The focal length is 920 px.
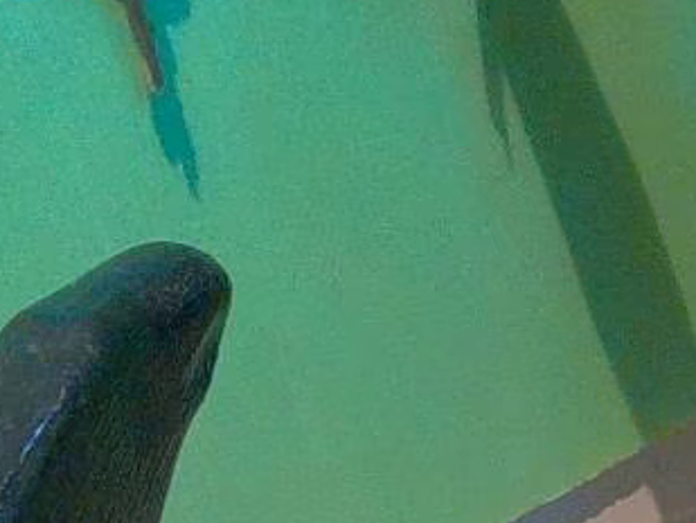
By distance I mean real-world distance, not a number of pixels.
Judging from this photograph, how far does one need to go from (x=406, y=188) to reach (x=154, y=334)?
0.213m

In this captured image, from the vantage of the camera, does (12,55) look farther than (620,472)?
No

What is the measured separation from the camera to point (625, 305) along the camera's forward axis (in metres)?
0.358

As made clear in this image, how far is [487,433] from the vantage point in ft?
1.127

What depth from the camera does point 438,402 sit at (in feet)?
1.070

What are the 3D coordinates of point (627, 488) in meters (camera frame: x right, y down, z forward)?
(0.123, 0.099, 0.400)

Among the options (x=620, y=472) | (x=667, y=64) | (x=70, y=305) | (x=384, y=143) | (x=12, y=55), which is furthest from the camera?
(x=620, y=472)

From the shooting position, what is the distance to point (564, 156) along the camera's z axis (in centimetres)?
31.9

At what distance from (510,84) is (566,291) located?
0.086 m

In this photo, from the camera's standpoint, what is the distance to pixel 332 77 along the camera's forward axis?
26.7 cm

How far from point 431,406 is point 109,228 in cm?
13.3

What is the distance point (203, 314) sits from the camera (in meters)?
0.095

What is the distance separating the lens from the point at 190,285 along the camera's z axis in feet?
0.304

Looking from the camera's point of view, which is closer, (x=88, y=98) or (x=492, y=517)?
(x=88, y=98)

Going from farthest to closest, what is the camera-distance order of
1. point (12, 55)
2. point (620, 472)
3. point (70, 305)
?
1. point (620, 472)
2. point (12, 55)
3. point (70, 305)

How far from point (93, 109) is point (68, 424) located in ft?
0.596

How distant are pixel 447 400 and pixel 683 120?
5.48 inches

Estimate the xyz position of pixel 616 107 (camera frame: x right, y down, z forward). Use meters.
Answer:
(0.097, -0.055, 0.323)

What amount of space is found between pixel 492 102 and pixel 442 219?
4.2 centimetres

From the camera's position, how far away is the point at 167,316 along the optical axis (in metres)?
0.087

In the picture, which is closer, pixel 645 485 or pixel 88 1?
pixel 88 1

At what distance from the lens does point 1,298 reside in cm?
24.3

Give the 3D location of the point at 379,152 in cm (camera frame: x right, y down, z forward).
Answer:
(1.0, -3.4, 28.3)
